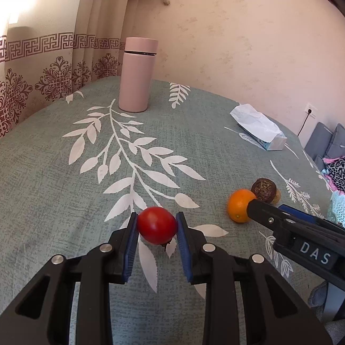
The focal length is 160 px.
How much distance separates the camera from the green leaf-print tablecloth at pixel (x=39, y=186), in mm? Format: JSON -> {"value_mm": 134}
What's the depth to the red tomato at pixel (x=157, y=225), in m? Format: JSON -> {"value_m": 0.104}
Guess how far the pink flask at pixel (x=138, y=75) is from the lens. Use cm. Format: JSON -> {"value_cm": 27.2}
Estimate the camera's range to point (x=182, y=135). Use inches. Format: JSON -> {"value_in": 11.1}
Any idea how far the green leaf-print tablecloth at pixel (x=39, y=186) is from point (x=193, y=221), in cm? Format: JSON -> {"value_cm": 17.2}
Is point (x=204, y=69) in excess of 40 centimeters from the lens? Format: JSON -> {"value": true}
